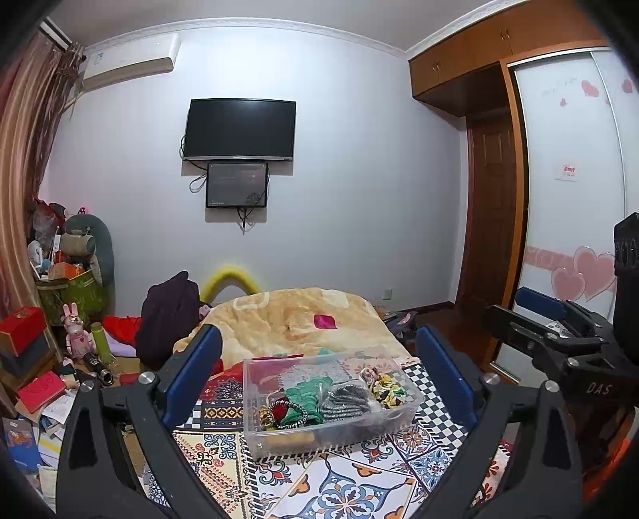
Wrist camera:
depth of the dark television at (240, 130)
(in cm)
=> 136.5
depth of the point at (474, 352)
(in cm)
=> 155.5
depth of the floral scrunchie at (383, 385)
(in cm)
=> 35.1
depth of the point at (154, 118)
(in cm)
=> 119.6
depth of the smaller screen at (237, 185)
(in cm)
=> 143.3
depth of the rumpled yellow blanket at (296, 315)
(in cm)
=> 90.2
